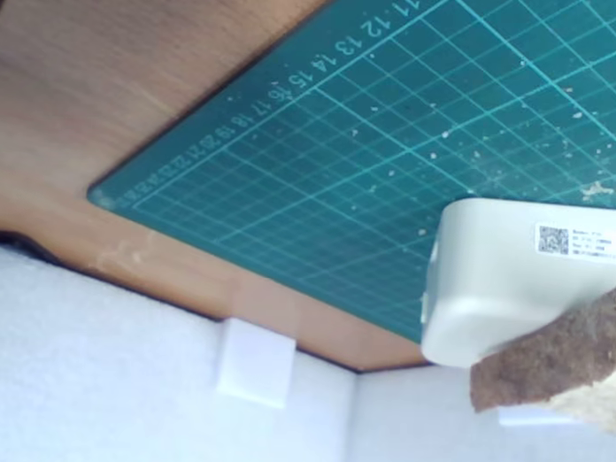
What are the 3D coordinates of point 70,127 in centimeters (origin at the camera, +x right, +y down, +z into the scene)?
(-12.7, -5.5, 35.8)

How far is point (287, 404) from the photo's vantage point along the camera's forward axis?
0.64 meters

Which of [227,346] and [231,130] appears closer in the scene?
[231,130]

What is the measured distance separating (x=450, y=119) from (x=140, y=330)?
0.37 metres

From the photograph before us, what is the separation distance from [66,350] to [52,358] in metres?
0.01

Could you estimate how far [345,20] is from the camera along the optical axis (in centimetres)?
25.2

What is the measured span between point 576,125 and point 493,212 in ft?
0.23

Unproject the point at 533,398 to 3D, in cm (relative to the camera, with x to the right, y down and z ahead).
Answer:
(10.9, 8.1, 31.4)

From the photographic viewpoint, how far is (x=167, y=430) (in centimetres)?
55.4

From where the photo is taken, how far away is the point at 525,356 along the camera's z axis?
0.33 meters

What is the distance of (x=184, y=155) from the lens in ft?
1.17

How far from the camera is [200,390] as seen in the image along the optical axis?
22.98 inches

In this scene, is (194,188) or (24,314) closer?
(194,188)

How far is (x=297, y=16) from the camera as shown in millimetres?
259

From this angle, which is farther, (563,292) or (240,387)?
(240,387)

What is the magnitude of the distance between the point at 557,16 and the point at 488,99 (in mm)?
50

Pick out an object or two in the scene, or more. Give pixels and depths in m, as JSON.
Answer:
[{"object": "crust", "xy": [570, 349], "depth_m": 0.295}]

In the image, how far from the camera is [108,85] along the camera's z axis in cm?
31.8
